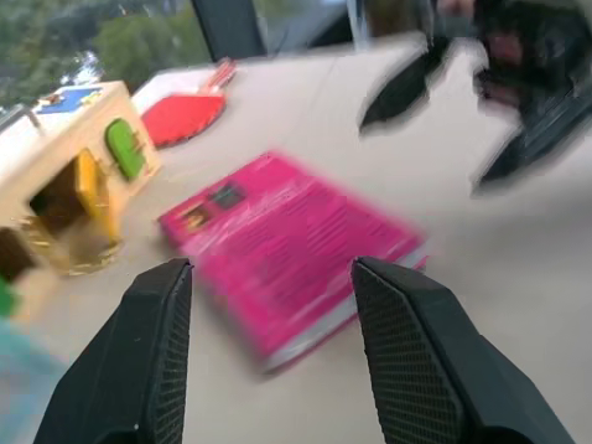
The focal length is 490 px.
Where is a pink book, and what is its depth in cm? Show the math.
Location: (273, 236)
Edge pixels: (216, 297), (353, 197)
Size in pixels = sqrt((353 - 216)^2 + (297 - 197)^2) = 170 px
Actual size ≈ 15.2 cm
Distance = focal length * actual size / size in pixels = 490 * 15.2 / 170 = 43.8 cm
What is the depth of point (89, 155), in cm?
52.7
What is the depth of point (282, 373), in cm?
35.0
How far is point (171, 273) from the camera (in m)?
0.088
